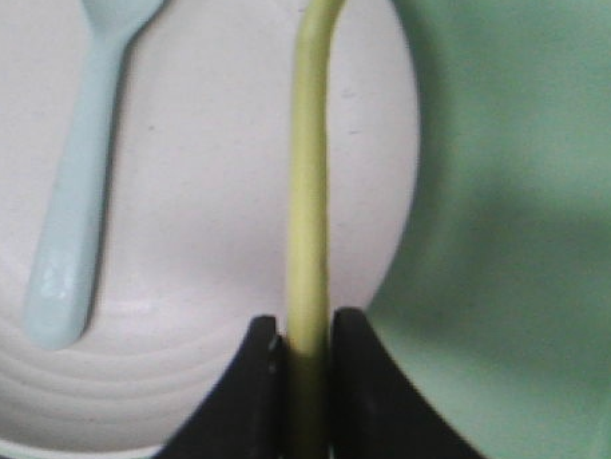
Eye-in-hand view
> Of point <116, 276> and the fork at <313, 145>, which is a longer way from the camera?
point <116, 276>
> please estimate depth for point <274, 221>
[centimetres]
about 22.8 centimetres
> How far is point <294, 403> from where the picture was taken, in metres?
about 0.100 metres
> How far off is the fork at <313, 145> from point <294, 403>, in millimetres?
about 41 millimetres
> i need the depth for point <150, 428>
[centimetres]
about 20.8 centimetres
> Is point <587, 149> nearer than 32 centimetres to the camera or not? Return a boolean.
true
